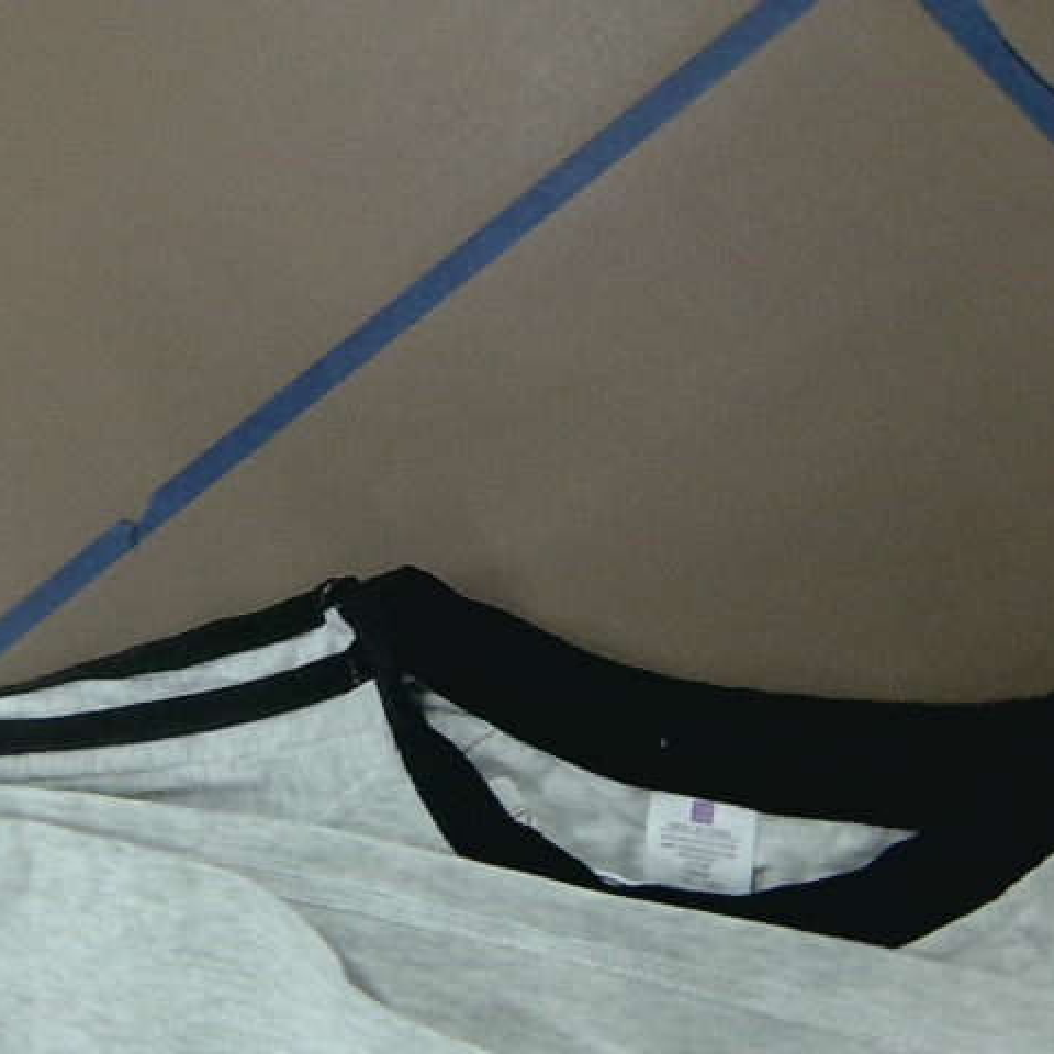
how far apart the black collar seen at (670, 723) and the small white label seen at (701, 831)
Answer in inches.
approx. 1.1 inches
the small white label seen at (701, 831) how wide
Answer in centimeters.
approx. 2.6 centimeters
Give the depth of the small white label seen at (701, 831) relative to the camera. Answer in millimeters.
approx. 251 millimeters
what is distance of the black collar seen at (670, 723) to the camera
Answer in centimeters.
approx. 25.6 centimeters
